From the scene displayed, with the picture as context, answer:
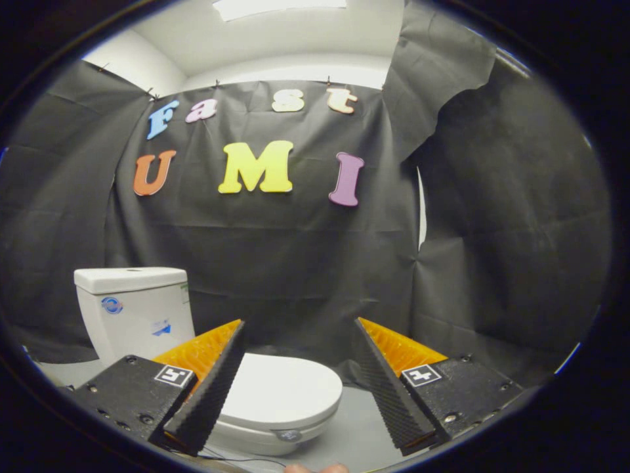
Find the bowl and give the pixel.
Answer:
[270, 439]

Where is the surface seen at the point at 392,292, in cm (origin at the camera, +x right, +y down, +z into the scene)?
(40.2, 33.0, 100.9)

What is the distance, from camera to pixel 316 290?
1.080m

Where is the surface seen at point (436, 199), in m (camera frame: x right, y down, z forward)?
(0.525, -0.184, 0.792)

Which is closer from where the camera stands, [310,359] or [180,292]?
[180,292]

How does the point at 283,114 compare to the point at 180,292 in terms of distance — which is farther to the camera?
the point at 283,114

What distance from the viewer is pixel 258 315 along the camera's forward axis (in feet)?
3.438

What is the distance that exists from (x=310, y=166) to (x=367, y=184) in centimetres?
31.5

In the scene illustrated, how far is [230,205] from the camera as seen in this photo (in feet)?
3.297

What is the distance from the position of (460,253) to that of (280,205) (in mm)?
849

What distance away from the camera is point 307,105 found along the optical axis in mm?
1035

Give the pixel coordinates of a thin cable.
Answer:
(244, 458)

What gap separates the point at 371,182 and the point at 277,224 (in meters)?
0.543

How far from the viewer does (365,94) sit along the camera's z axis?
1.061 metres

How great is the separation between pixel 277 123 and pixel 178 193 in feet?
2.355

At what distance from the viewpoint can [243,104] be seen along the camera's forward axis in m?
1.006

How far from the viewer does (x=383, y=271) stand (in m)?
1.042

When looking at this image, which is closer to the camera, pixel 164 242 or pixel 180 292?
pixel 180 292

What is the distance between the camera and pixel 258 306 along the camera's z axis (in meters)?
1.046
